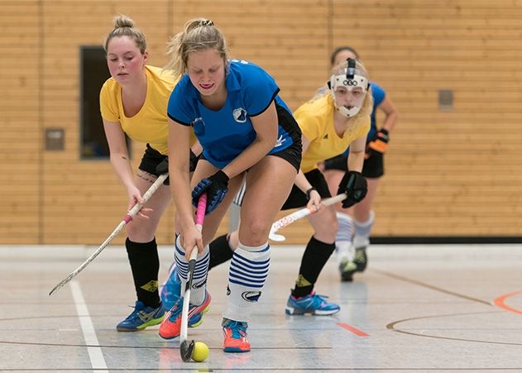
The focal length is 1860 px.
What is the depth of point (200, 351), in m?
6.867
